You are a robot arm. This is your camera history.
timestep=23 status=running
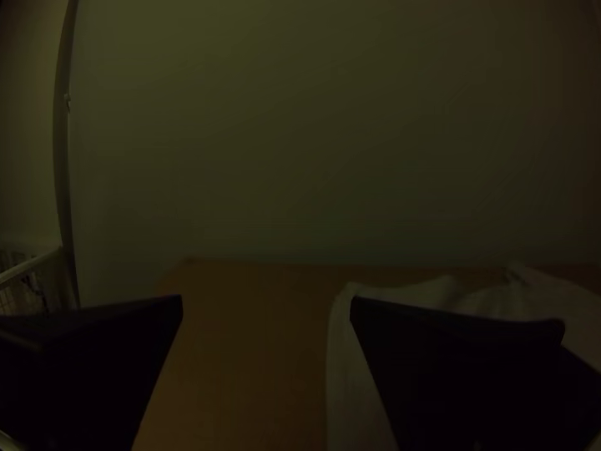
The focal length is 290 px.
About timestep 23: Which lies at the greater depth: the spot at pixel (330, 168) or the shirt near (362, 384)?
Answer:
The spot at pixel (330, 168).
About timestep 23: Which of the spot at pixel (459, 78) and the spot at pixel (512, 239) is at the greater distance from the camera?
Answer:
The spot at pixel (512, 239).
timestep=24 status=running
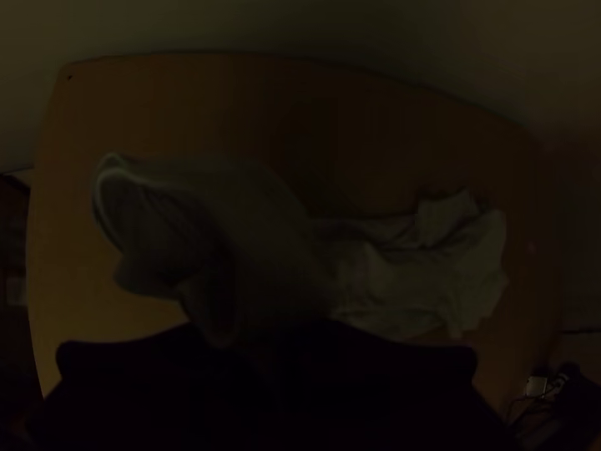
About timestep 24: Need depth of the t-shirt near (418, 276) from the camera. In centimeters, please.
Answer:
37.0 centimeters.
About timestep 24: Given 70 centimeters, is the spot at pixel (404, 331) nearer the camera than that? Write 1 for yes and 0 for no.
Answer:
1
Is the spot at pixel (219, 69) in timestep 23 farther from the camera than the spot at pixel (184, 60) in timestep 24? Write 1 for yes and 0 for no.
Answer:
1
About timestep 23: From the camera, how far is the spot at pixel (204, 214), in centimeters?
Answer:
57.9 centimeters.
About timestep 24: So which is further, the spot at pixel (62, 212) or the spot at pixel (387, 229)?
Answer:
The spot at pixel (387, 229).
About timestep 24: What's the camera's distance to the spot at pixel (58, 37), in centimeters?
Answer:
22.3 centimeters.
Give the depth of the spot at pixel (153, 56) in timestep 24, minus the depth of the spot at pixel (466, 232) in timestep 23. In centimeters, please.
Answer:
-25.6 centimeters.
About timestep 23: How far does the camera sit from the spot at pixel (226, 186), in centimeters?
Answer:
56.5 centimeters.
